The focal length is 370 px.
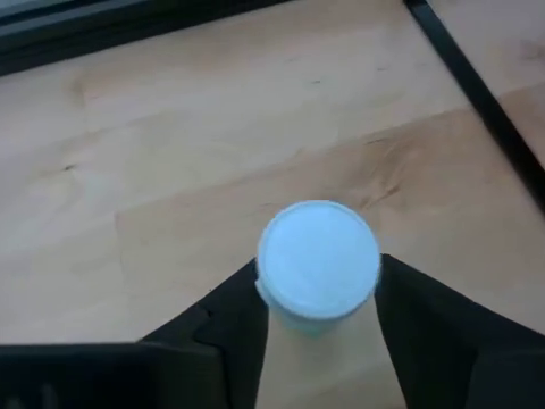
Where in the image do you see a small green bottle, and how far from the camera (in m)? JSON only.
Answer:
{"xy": [318, 260], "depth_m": 0.079}

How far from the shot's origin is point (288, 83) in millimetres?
175

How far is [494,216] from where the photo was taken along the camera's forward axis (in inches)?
5.58

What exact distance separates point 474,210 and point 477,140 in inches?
1.36

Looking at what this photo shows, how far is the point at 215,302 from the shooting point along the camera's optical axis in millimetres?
75

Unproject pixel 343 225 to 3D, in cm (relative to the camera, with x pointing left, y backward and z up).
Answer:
(-1.6, -8.2, -0.5)

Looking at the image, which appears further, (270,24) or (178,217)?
(270,24)

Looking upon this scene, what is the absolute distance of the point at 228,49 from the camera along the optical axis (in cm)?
18.6

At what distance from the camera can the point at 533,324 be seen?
0.124 metres

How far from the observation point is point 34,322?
135 mm

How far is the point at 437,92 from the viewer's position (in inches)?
6.63

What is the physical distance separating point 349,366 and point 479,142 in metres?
0.109

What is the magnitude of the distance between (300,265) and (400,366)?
3.6 centimetres

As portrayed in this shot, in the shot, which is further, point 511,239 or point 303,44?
point 303,44

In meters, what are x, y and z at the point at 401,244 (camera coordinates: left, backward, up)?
(-0.050, -0.139, -0.016)

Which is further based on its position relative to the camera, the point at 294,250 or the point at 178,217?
the point at 178,217

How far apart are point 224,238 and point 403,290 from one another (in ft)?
0.261

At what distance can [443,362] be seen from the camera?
0.066 m
